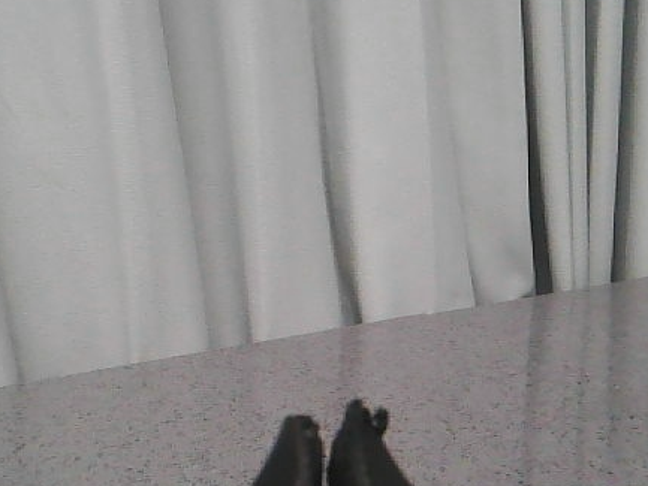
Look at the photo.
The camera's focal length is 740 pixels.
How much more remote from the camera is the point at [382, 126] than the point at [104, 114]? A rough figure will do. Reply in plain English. by 11 cm
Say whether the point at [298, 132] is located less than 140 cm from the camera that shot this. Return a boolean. true
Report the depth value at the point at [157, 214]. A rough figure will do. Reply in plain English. Approximately 61 cm.
